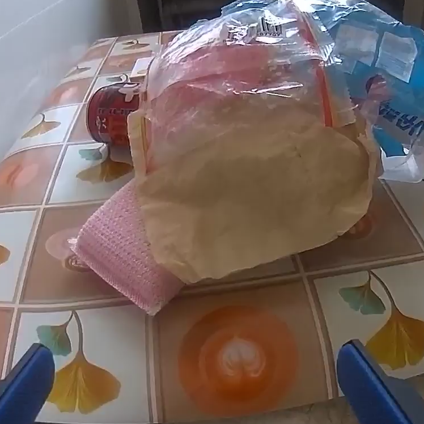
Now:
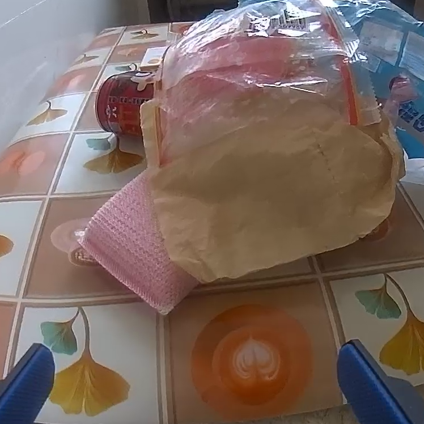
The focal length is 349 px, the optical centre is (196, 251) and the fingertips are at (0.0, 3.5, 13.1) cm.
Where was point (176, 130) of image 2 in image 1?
[160, 139]
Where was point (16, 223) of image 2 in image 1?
[12, 233]
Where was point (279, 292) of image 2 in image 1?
[263, 292]
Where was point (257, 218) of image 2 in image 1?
[238, 221]
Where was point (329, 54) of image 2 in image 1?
[304, 58]
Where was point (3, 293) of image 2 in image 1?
[0, 300]
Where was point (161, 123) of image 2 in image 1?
[146, 132]
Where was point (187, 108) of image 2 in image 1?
[171, 117]
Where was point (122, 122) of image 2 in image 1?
[112, 133]
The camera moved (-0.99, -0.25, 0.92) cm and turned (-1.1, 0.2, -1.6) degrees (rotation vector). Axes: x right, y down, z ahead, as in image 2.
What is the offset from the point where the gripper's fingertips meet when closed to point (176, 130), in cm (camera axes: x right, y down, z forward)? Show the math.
Same point in image 1: (160, 139)
Lens distortion: small
Corrected for the turn = (160, 139) rotated by (1.1, -0.2, 1.6) degrees = (162, 131)
Parallax in x = 162 - 176 = -14 px
Pixels from centre = 162 - 196 = -34 px
Depth = (focal length × move right - pixels from centre × move ahead) / parallax = (349 × (-0.99) - (-34) × 0.92) / (-14) = (-345.51 - (-31.28)) / (-14) = -314.23 / (-14) = 22.4 cm
Right of the camera ≈ -1.3 cm
Down from the camera ≈ -8.1 cm
Offset = (right, down, depth) - fingertips = (-1.3, -8.1, 22.4) - (0.0, 3.5, 13.1) = (-1.3, -11.6, 9.3) cm
Between the fingers? no
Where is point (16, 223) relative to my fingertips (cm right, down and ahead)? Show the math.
Same point in image 1: (12, 233)
Lens distortion: too large to triangulate
Depth by eye ≈ 26.7 cm
Right of the camera ≈ -15.2 cm
Down from the camera ≈ -2.3 cm
Offset = (right, down, depth) - fingertips = (-15.2, -2.3, 26.7) - (0.0, 3.5, 13.1) = (-15.2, -5.8, 13.6) cm
Between the fingers? no
